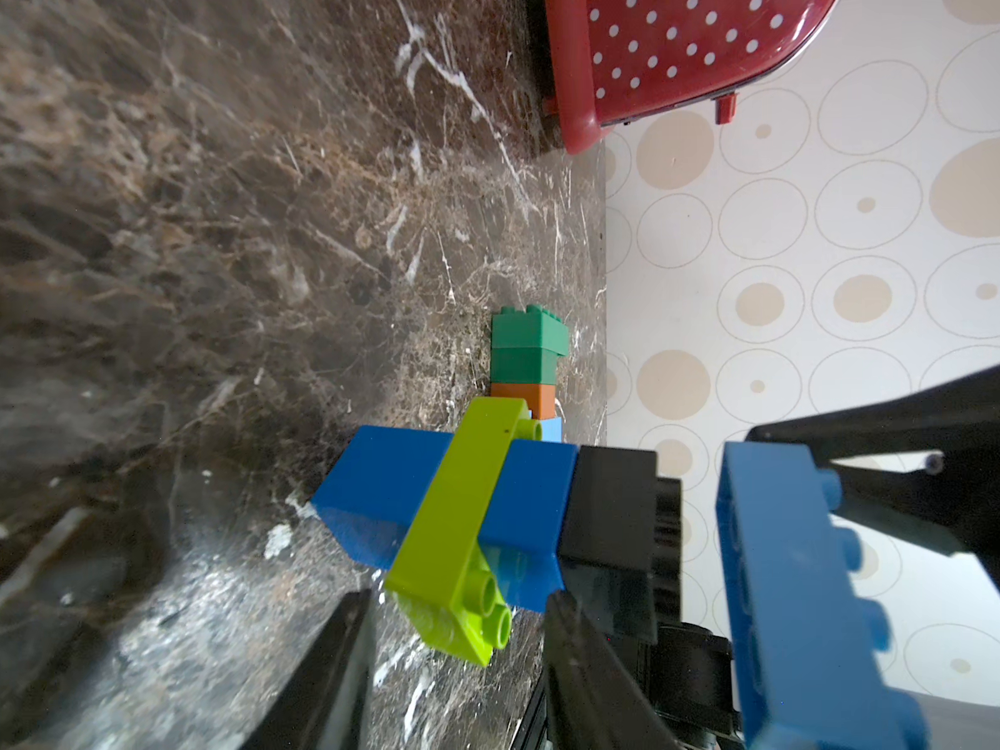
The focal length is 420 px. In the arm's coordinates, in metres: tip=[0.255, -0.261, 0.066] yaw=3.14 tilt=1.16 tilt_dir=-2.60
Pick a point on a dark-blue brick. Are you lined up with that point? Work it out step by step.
Dark-blue brick: pixel (382, 494)
Going straight down, the gripper lands at: (454, 612)
Offset right in the image ≈ 0.015 m, after correcting for the viewing angle (in raw pixels, the point is left of the landing spot)
Offset up in the image ≈ 0.018 m
Image right, in the arm's axes = (cos(yaw), sin(yaw)) = (cos(3.14), sin(3.14)) = (-1.000, 0.002)
Image up, in the arm's axes = (-sin(yaw), cos(yaw)) = (-0.002, -1.000)
Move = offset right * image right + offset up * image up = 0.015 * (-1.000, 0.002) + 0.018 * (-0.002, -1.000) = (-0.015, -0.018) m
Target = tip + move = (0.255, -0.261) + (-0.015, -0.018) = (0.240, -0.279) m
Length of the move = sqrt((-0.015)^2 + (-0.018)^2) = 0.023 m
Lined up (within 0.02 m)? 0.023 >= 0.02, so no
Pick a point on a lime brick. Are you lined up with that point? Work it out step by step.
Lime brick: pixel (460, 514)
Going straight down, the gripper lands at: (454, 612)
Offset right in the image ≈ 0.011 m
Offset up in the image ≈ 0.017 m
Image right, in the arm's axes = (cos(yaw), sin(yaw)) = (cos(3.14), sin(3.14)) = (-1.000, 0.002)
Image up, in the arm's axes = (-sin(yaw), cos(yaw)) = (-0.002, -1.000)
Move = offset right * image right + offset up * image up = 0.011 * (-1.000, 0.002) + 0.017 * (-0.002, -1.000) = (-0.011, -0.017) m
Target = tip + move = (0.255, -0.261) + (-0.011, -0.017) = (0.244, -0.278) m
Length of the move = sqrt((-0.011)^2 + (-0.017)^2) = 0.02025 m
Lined up (within 0.02 m)? 0.02025 >= 0.02, so no
